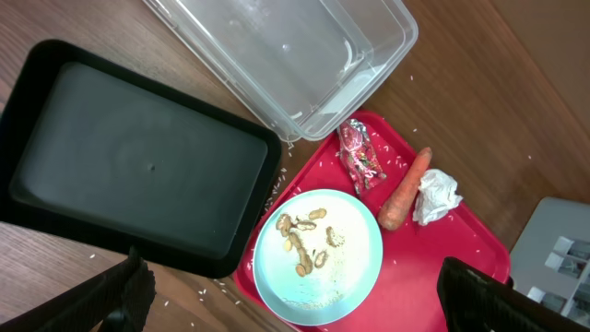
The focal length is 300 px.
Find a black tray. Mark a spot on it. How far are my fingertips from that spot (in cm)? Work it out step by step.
Where the fingertips would meet: at (292, 272), depth: about 9.5 cm
Black tray: at (140, 170), depth: about 35.0 cm
Forward = object depth - fingertip depth = 35.0 - 9.5 = 25.5 cm
Right of the fingertips: about -18.1 cm
Down from the fingertips: about -3.0 cm
Straight-line distance = sqrt(forward^2 + right^2 + down^2) = sqrt(25.5^2 + (-18.1)^2 + (-3.0)^2) = 31.4 cm
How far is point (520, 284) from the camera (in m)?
0.48
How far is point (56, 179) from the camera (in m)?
0.33
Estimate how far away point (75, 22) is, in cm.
32.6
